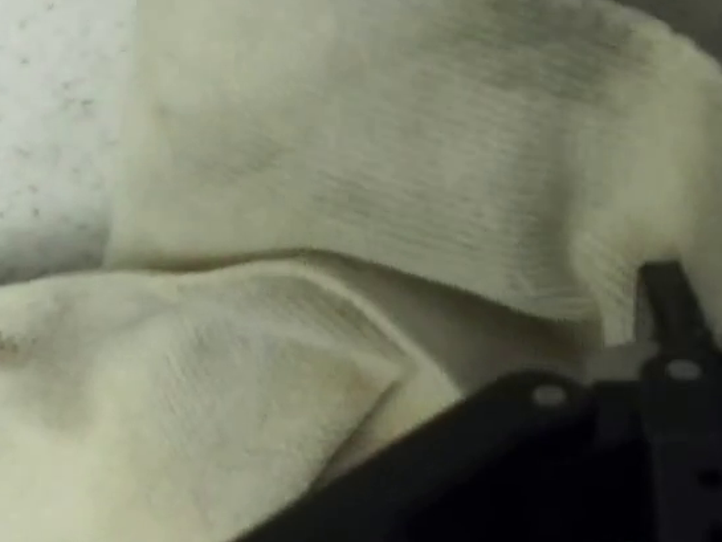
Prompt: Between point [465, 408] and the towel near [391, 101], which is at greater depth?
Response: The towel near [391, 101] is farther.

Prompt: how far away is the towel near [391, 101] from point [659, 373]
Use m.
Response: Around 0.096m.

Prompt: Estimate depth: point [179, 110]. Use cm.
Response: 21.4cm.

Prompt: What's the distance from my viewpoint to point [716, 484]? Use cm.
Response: Roughly 9.4cm.

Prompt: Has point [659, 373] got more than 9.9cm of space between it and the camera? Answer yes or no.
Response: Yes.

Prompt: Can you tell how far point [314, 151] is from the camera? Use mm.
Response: About 209mm.

